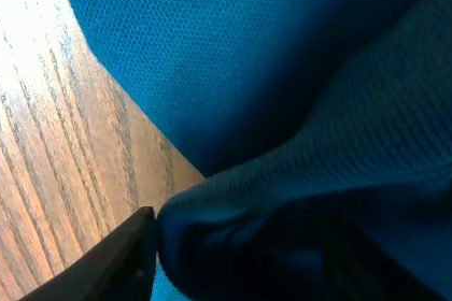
For a straight-on approach to the clothes at 274,55, shift the end effector 0.9 centimetres to the right and 4.6 centimetres up.
